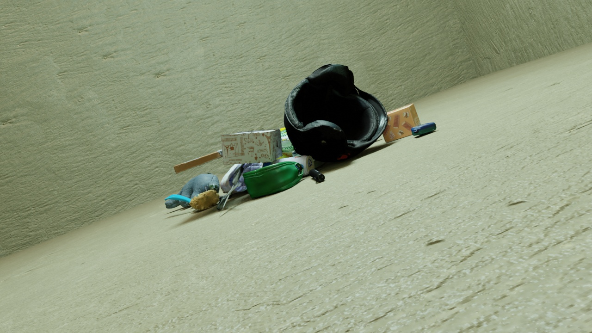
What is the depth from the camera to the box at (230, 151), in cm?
112.7
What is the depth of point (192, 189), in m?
1.398
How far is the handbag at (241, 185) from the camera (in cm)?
130.1
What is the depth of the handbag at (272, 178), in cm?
105.6
